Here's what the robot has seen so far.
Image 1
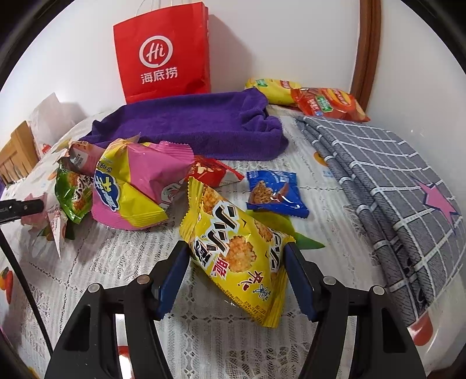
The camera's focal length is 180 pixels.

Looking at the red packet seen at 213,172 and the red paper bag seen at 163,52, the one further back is the red paper bag.
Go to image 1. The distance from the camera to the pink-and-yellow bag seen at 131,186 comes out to twelve centimetres.
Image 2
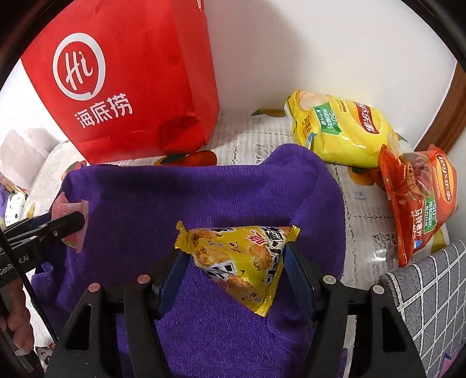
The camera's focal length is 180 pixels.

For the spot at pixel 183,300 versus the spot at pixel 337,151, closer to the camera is the spot at pixel 183,300.
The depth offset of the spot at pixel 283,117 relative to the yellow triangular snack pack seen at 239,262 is fifteen centimetres.
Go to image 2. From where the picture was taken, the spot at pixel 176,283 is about eight centimetres away.
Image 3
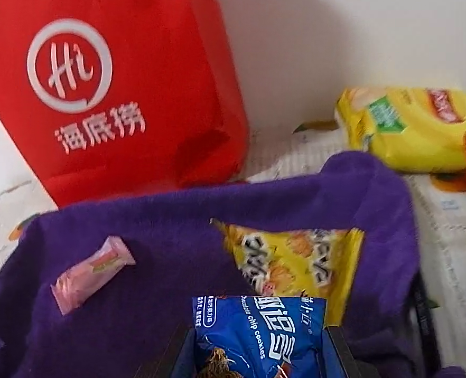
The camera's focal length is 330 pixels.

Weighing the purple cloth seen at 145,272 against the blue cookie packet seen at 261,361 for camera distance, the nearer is the blue cookie packet.
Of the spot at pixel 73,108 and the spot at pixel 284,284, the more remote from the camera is the spot at pixel 73,108.
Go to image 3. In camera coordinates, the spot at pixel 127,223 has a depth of twenty-seven centimetres.
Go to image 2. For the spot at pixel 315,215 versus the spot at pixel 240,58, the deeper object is the spot at pixel 240,58.
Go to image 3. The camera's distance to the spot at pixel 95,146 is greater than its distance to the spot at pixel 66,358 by nine centimetres.
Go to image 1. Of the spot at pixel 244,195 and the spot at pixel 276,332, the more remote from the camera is the spot at pixel 244,195.
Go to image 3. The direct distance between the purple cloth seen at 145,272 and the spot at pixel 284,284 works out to twelve centimetres.
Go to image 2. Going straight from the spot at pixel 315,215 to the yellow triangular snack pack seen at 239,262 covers seven centimetres.
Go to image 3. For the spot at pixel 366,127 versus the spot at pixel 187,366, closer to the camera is the spot at pixel 187,366.
